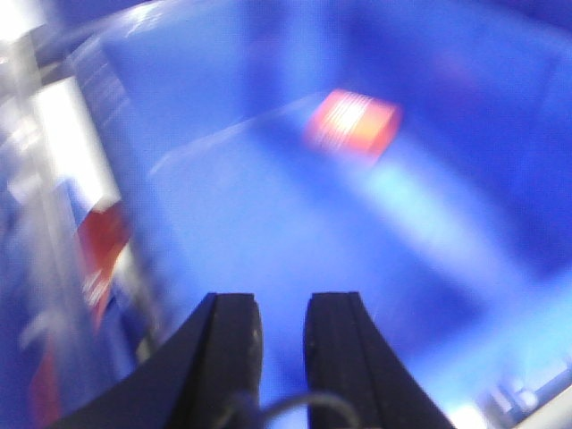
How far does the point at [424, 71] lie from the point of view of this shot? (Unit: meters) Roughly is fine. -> Roughly 0.45 m.
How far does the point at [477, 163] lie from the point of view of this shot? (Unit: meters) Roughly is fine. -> Roughly 0.43 m.
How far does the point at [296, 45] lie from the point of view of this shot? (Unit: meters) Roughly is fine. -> Roughly 0.50 m.
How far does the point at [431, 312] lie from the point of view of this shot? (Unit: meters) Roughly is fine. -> Roughly 0.36 m.
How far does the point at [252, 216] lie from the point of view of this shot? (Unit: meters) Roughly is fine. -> Roughly 0.44 m.
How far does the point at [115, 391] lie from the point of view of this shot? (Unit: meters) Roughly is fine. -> Roughly 0.07 m.
